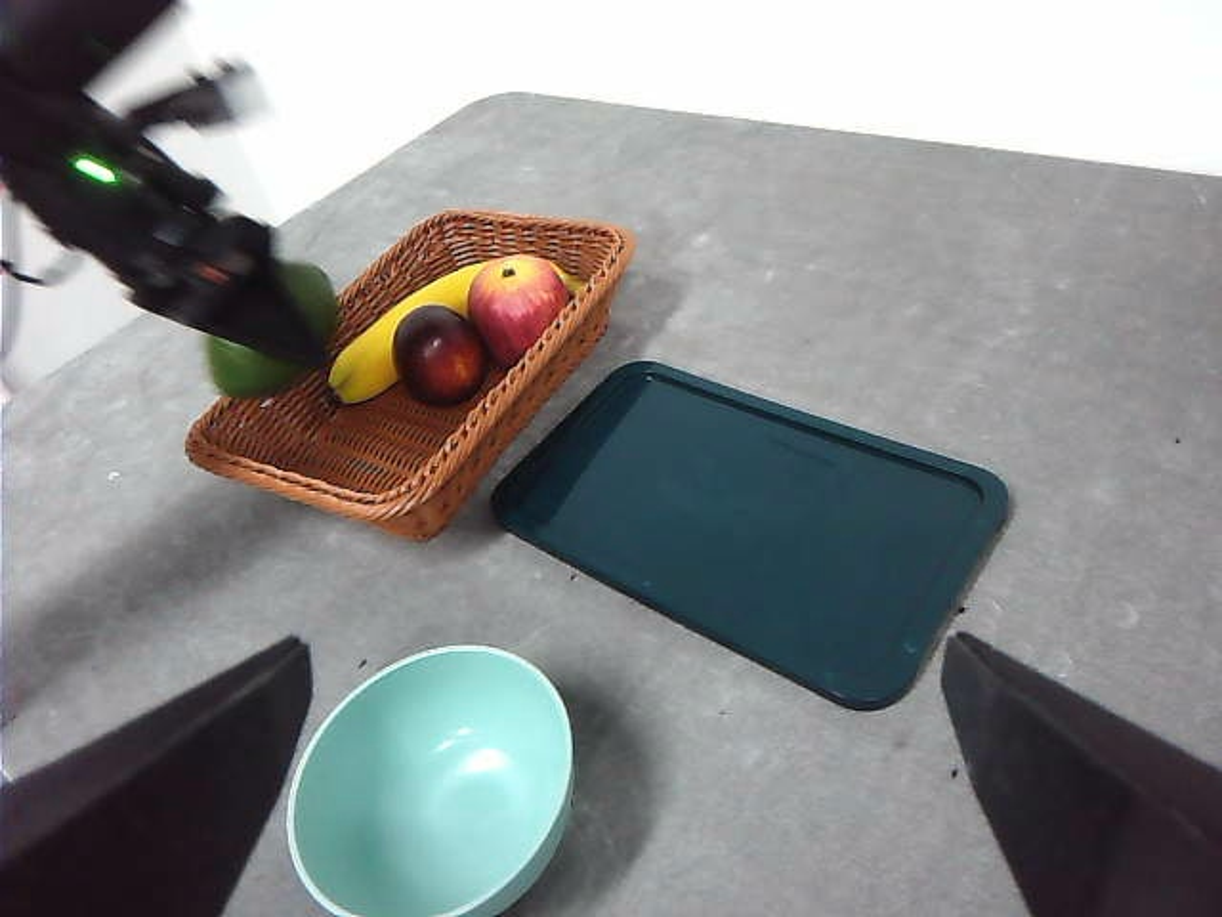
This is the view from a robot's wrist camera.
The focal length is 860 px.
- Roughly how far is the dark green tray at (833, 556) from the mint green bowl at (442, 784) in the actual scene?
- It's about 226 mm.
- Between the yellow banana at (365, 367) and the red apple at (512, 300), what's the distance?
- That's roughly 115 mm.
